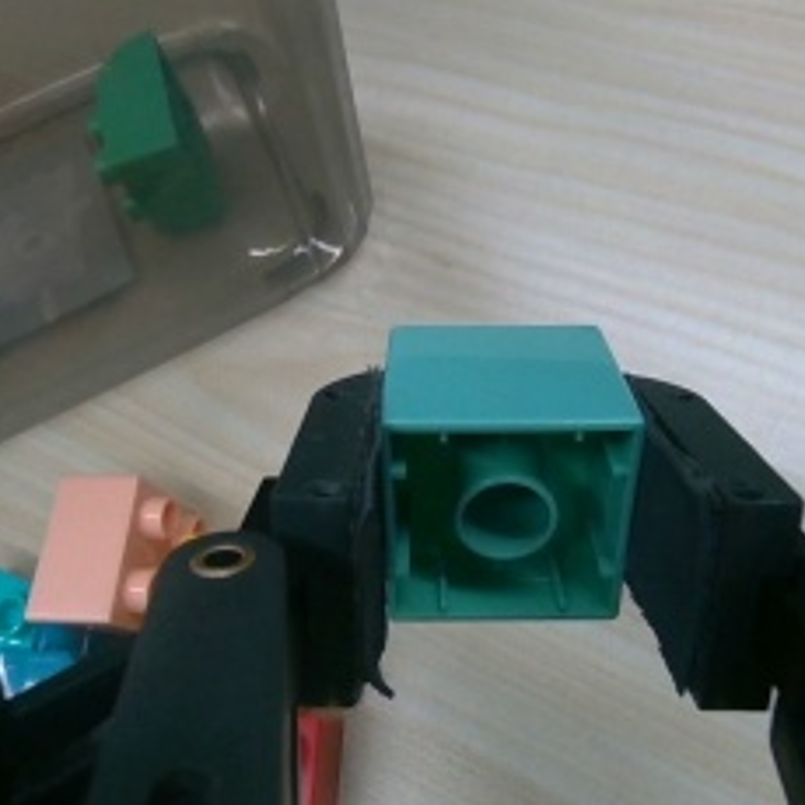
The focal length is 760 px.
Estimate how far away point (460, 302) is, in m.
0.211
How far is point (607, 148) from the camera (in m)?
0.226
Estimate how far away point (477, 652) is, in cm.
17.1
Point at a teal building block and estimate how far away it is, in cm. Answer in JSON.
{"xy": [512, 421], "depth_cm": 8.5}
